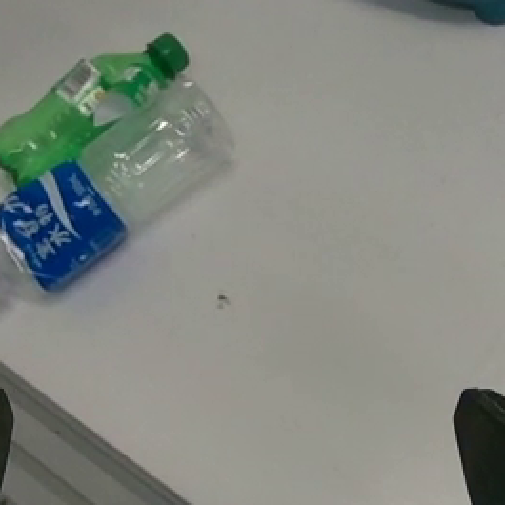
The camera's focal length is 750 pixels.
The estimated length of the bottle near (105,86) is 15.6 centimetres.
The breadth of the bottle near (105,86) is about 4.7 centimetres.
The width across the blue label works out to 6.2 centimetres.
